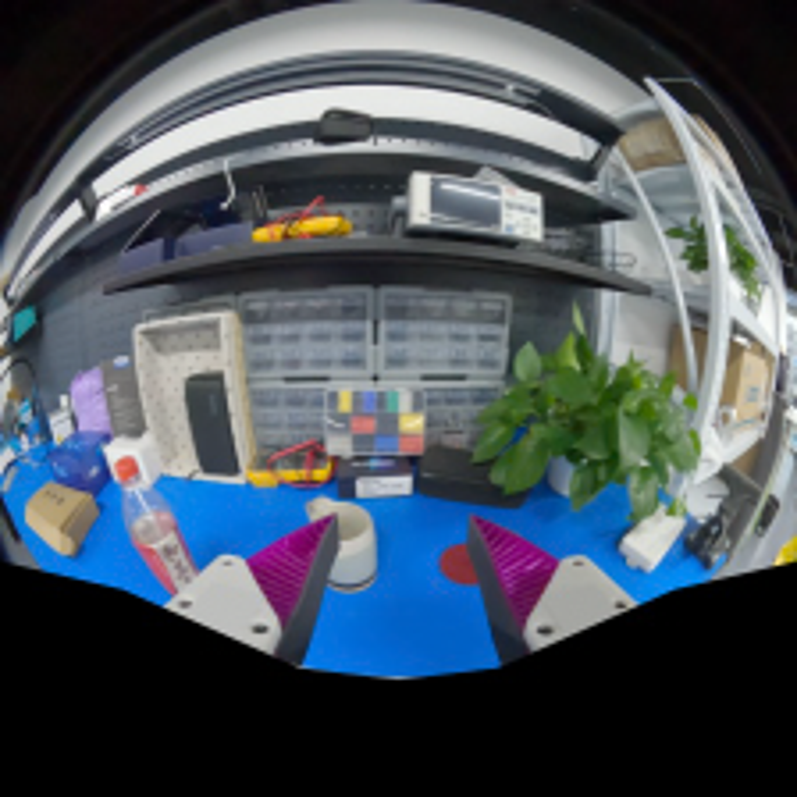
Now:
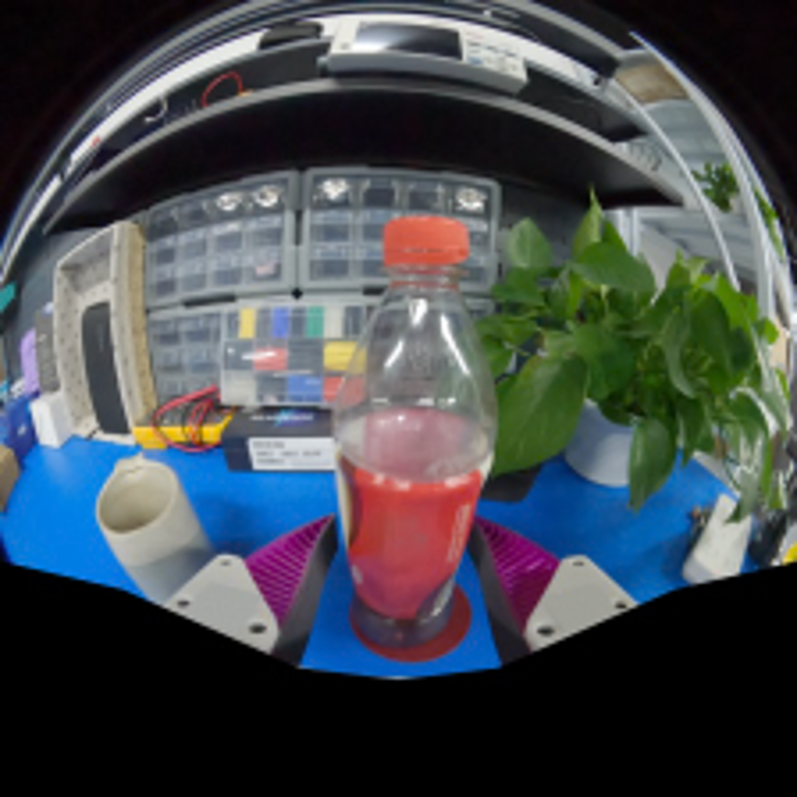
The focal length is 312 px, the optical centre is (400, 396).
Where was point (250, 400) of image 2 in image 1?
[348, 452]
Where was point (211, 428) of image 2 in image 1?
[319, 471]
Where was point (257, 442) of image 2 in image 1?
[362, 481]
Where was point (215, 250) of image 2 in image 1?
[308, 342]
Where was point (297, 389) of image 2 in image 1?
[381, 444]
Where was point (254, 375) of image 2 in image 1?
[351, 435]
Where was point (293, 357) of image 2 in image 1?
[379, 424]
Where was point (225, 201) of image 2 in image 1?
[315, 304]
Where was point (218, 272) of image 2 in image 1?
[314, 359]
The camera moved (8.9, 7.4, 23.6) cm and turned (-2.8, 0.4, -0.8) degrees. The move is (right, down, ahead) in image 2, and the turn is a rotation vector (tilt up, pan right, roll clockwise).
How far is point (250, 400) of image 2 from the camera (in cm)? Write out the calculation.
Match in image 1: (348, 452)
Lens distortion: too large to triangulate
Depth by eye ~ 37.4 cm
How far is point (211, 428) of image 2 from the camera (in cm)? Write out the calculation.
Match in image 1: (319, 471)
Lens distortion: too large to triangulate
Depth by eye ~ 35.6 cm
